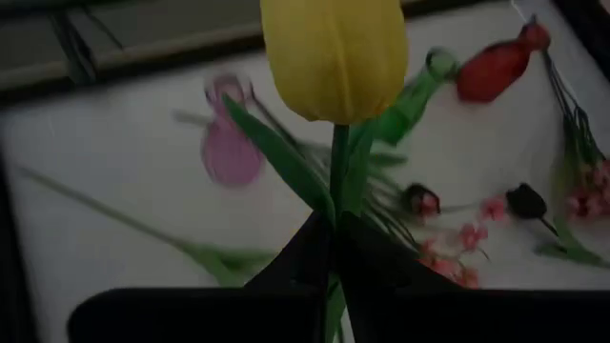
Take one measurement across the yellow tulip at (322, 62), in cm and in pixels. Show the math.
True size ≈ 3.9 cm
Edge pixels: (270, 62), (406, 62)
Apparent size = 406 - 270 = 136 px
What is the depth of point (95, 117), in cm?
34.3
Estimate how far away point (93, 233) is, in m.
0.308
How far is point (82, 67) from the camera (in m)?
0.337
